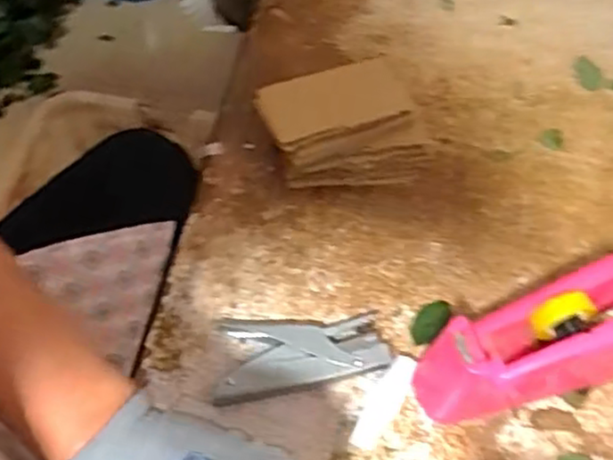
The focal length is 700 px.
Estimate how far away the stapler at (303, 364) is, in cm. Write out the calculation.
Edge pixels: (232, 370), (392, 362)
True size ≈ 14.0 cm
Apparent size = √((392 - 232)² + (370 - 362)²) = 160 px
Depth = focal length × true size / apparent size = 700 × 14.0 / 160 = 61.2 cm
